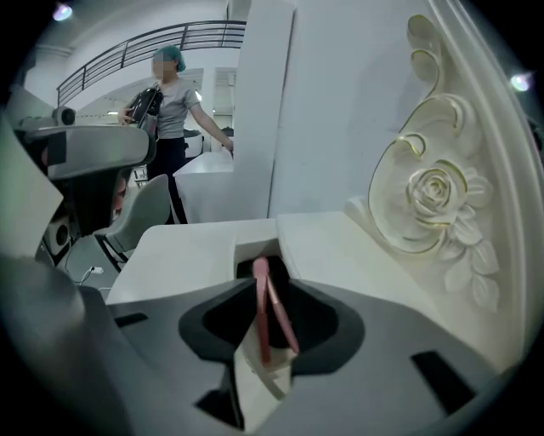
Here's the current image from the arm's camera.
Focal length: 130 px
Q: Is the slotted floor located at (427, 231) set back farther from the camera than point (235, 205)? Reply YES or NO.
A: I don't see any slotted floor in this image.
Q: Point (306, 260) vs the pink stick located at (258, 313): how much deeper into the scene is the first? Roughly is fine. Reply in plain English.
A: Seen from the camera, point (306, 260) lies further off than the pink stick located at (258, 313) by about 0.02 m.
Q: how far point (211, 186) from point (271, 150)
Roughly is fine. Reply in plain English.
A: The distance of point (211, 186) from point (271, 150) is about 0.42 m.
